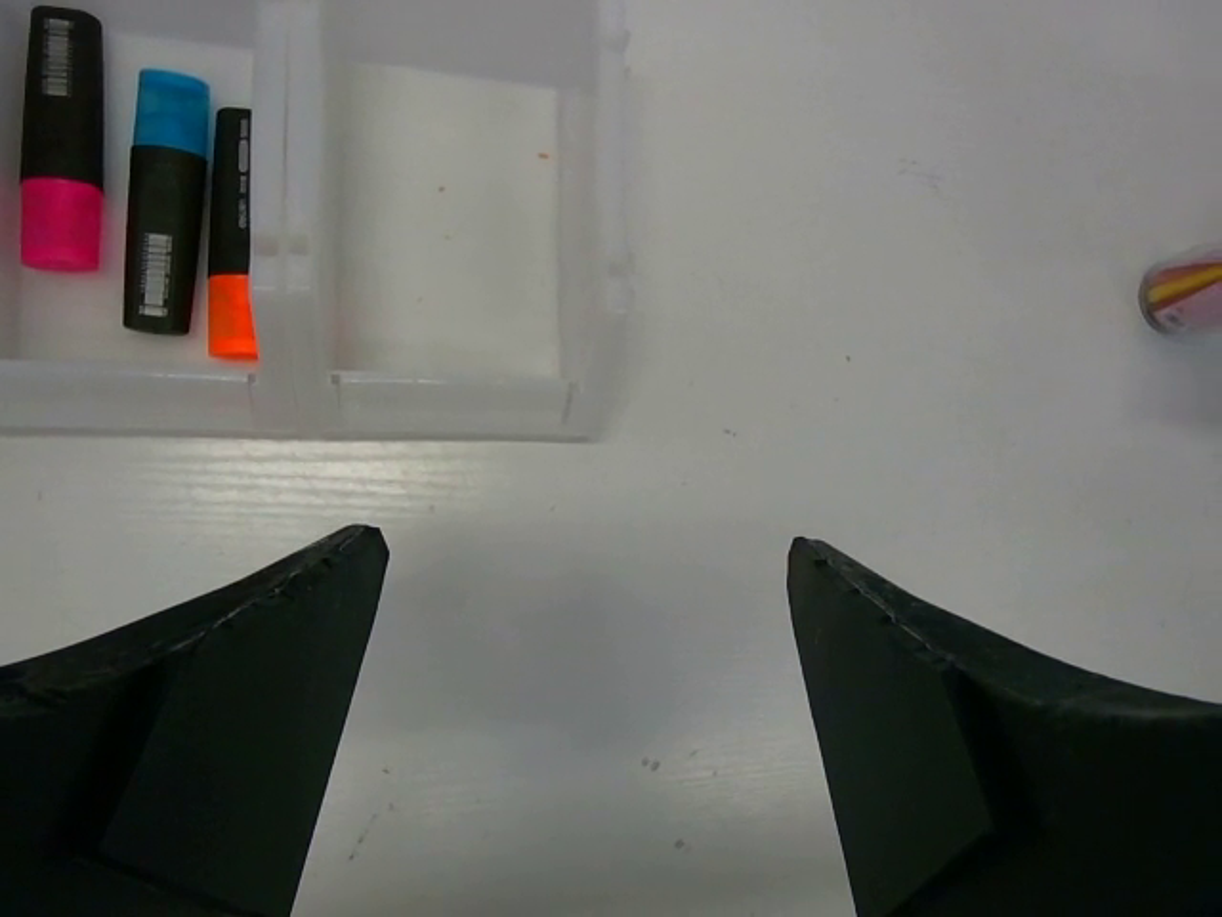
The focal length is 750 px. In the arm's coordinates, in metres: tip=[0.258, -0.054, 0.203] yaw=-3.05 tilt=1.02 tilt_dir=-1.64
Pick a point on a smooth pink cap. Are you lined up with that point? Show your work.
Smooth pink cap: pixel (62, 211)
Where the gripper would land if it went straight down: (486, 552)
Error right in the image ≈ -0.167 m
Error up in the image ≈ 0.128 m
Image right, in the arm's axes = (cos(yaw), sin(yaw)) = (cos(-3.05), sin(-3.05)) = (-0.996, -0.091)
Image up, in the arm's axes = (-sin(yaw), cos(yaw)) = (0.091, -0.996)
Move = error right * image right + error up * image up = -0.167 * (-0.996, -0.091) + 0.128 * (0.091, -0.996) = (0.178, -0.112) m
New position = tip + move = (0.258, -0.054) + (0.178, -0.112) = (0.436, -0.166) m
Length of the move = sqrt(0.178^2 + (-0.112)^2) = 0.210 m
Lined up (within 0.02 m)? 0.210 >= 0.02, so no
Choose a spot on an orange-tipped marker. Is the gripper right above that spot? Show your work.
Orange-tipped marker: pixel (231, 319)
Where the gripper would land if it went straight down: (486, 552)
Error right in the image ≈ -0.105 m
Error up in the image ≈ 0.091 m
Image right, in the arm's axes = (cos(yaw), sin(yaw)) = (cos(-3.05), sin(-3.05)) = (-0.996, -0.091)
Image up, in the arm's axes = (-sin(yaw), cos(yaw)) = (0.091, -0.996)
Move = error right * image right + error up * image up = -0.105 * (-0.996, -0.091) + 0.091 * (0.091, -0.996) = (0.113, -0.081) m
New position = tip + move = (0.258, -0.054) + (0.113, -0.081) = (0.371, -0.135) m
Length of the move = sqrt(0.113^2 + (-0.081)^2) = 0.139 m
Lined up (within 0.02 m)? 0.139 >= 0.02, so no
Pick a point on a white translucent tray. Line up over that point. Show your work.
White translucent tray: pixel (440, 266)
Where the gripper would land if it went straight down: (486, 552)
Error right in the image ≈ -0.025 m
Error up in the image ≈ 0.127 m
Image right, in the arm's axes = (cos(yaw), sin(yaw)) = (cos(-3.05), sin(-3.05)) = (-0.996, -0.091)
Image up, in the arm's axes = (-sin(yaw), cos(yaw)) = (0.091, -0.996)
Move = error right * image right + error up * image up = -0.025 * (-0.996, -0.091) + 0.127 * (0.091, -0.996) = (0.036, -0.124) m
New position = tip + move = (0.258, -0.054) + (0.036, -0.124) = (0.294, -0.178) m
Length of the move = sqrt(0.036^2 + (-0.124)^2) = 0.129 m
Already lined up (within 0.02 m)? 0.129 >= 0.02, so no
